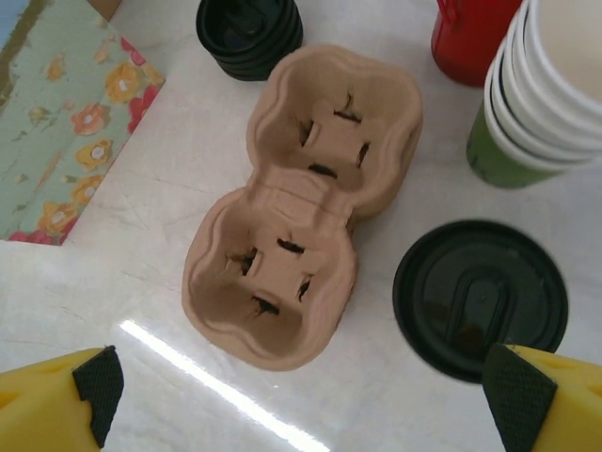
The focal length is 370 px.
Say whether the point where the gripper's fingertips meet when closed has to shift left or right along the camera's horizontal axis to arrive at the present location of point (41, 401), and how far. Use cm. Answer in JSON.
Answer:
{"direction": "left", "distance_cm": 4.8}

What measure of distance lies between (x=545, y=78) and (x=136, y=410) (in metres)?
0.396

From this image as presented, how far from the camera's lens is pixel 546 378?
0.071 metres

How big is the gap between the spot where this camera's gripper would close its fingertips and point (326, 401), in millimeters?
248

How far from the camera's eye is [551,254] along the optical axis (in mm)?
294

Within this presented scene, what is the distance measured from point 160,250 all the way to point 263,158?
17.6 cm

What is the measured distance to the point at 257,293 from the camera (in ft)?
0.888

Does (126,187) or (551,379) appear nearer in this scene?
(551,379)

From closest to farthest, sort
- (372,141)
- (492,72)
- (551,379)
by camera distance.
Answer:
(551,379), (492,72), (372,141)

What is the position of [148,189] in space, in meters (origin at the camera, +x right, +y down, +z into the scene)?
(-0.152, -0.038, 0.377)

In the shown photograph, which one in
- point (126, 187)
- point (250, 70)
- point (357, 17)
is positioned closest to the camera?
point (250, 70)

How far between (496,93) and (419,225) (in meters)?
0.138

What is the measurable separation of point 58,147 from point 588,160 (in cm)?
38.5

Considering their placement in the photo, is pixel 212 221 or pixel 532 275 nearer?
pixel 532 275

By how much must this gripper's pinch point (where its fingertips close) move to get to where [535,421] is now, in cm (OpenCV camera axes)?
(4.7, 0.4, -1.9)

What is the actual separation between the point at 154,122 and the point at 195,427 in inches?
11.87

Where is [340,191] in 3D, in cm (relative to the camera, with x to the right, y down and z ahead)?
(2.8, -2.3, 24.2)

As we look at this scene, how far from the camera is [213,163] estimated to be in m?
0.366

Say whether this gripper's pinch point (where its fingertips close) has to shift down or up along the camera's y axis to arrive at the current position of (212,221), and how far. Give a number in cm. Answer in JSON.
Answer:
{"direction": "up", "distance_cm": 3.9}

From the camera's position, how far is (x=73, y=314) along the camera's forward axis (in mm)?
373

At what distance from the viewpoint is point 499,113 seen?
0.204 meters

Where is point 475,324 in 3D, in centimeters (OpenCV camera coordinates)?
(9.3, 5.0, 19.1)

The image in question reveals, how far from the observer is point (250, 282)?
27.5cm

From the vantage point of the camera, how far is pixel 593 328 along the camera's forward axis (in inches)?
11.08

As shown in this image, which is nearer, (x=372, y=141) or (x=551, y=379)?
(x=551, y=379)

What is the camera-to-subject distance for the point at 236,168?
36.0 cm
